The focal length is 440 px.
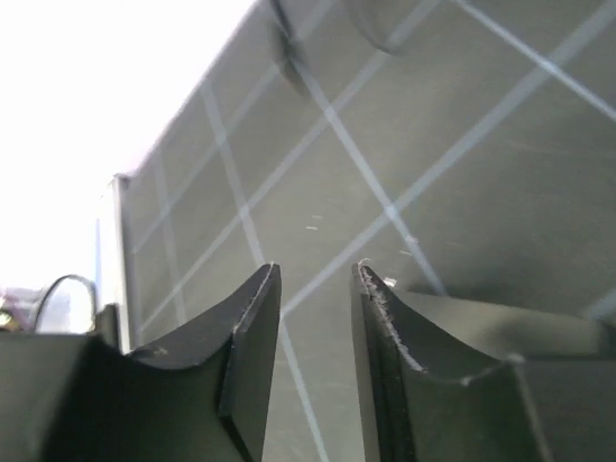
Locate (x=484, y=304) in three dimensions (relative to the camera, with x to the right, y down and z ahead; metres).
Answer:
(0.078, 0.032, 0.191)

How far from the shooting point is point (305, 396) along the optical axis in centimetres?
26.1

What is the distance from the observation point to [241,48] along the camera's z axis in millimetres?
444

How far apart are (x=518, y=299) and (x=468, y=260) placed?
1.19 inches

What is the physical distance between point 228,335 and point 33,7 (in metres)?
0.51

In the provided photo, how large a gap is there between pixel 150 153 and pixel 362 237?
14.99 inches

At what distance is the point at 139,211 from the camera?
20.70 inches

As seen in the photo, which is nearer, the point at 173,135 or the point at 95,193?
the point at 173,135

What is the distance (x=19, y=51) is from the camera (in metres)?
0.47

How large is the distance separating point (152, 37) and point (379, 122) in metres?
0.35

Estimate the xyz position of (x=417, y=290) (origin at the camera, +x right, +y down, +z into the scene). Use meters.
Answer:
(0.056, 0.031, 0.224)

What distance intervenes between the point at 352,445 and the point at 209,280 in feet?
0.63

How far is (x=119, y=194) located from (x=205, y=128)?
0.21 m

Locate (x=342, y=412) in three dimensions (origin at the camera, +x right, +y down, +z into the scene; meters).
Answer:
(0.019, 0.098, 0.239)

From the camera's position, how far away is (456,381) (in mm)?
42

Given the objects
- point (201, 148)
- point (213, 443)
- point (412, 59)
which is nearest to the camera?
point (213, 443)

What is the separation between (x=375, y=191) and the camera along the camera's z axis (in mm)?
263

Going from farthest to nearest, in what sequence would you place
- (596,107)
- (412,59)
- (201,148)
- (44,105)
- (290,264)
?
(44,105) → (201,148) → (290,264) → (412,59) → (596,107)

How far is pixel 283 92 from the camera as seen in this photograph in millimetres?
365

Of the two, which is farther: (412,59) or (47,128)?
(47,128)

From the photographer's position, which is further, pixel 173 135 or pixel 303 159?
pixel 173 135

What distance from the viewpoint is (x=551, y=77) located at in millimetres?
201

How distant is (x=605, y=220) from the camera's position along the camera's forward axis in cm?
17.0
